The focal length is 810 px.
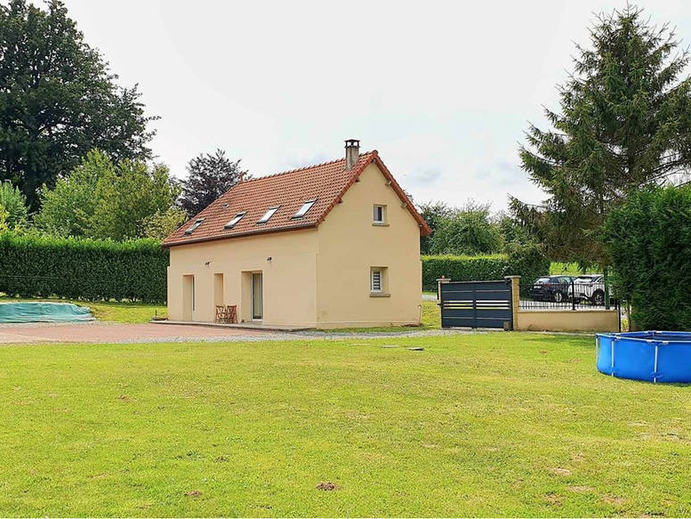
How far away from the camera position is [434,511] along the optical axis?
565 centimetres

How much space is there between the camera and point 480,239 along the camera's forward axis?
71255 millimetres

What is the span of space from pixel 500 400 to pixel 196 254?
88.4 feet

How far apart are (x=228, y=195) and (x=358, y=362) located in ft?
78.9

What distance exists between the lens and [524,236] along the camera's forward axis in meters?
31.3

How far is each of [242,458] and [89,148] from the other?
200ft

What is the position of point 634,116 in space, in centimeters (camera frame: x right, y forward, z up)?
(924, 2585, 458)

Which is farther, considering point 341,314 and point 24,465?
point 341,314

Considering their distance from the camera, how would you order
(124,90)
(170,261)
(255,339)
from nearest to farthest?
(255,339), (170,261), (124,90)

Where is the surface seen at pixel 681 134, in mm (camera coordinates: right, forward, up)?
(10991, 26415, 4069)

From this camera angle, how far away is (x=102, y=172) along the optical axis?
56.0 m

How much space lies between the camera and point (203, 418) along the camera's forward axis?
905 centimetres

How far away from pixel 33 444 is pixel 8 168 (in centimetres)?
6163

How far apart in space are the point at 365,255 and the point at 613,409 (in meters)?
21.5

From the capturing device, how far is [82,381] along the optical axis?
12.2 m

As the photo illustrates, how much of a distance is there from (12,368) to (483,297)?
61.6 ft

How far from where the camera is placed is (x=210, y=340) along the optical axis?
22.2m

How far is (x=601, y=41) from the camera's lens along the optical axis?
27380 millimetres

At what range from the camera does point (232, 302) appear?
33.6m

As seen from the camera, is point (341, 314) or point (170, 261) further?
point (170, 261)

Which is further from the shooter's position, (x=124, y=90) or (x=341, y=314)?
(x=124, y=90)

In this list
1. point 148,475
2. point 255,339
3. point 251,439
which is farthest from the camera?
point 255,339

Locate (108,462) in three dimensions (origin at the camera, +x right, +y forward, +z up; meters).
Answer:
(-2.04, 6.95, -1.74)
